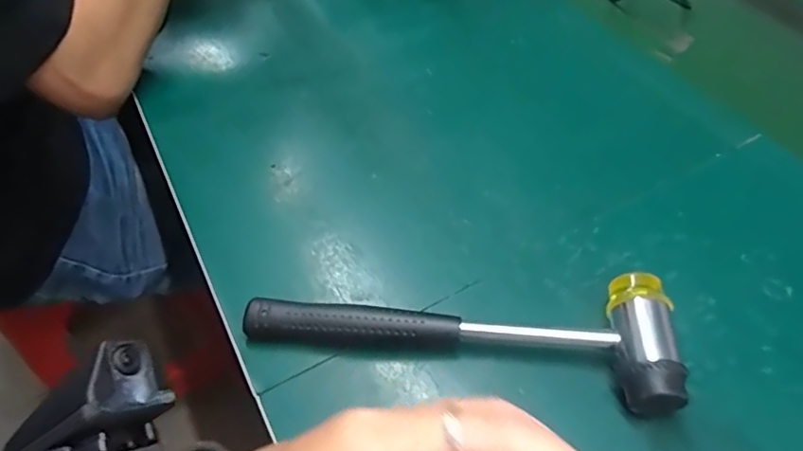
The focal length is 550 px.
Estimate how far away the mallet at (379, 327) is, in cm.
33.7
